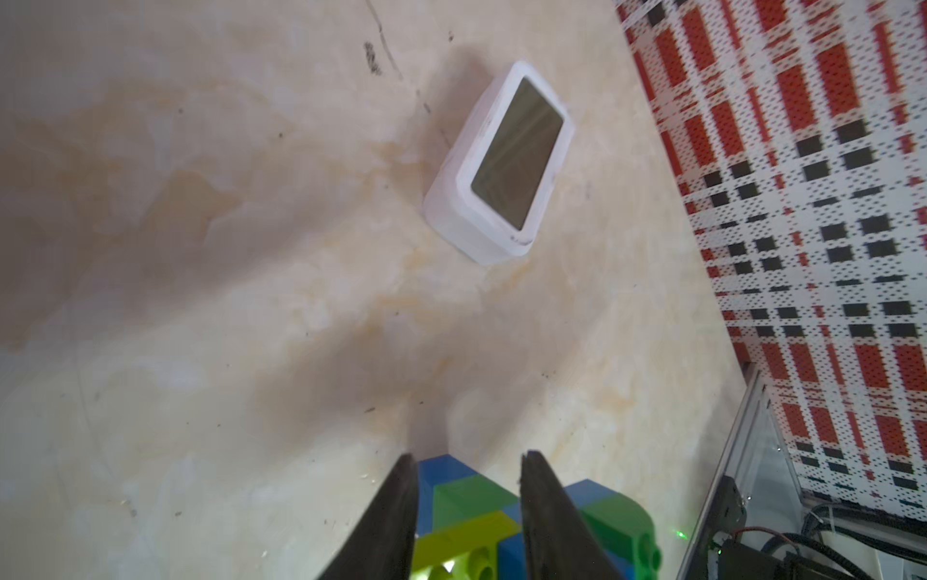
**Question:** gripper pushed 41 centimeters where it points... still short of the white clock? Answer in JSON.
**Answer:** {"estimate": false}

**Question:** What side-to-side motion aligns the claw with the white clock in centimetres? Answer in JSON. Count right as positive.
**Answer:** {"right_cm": 2.7}

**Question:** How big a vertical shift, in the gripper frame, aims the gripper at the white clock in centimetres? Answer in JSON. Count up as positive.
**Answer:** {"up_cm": 6.2}

